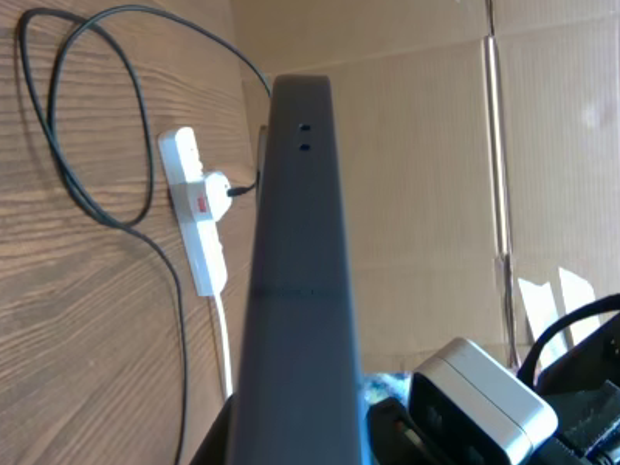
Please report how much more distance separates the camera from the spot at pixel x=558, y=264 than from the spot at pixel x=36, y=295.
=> 59.9 cm
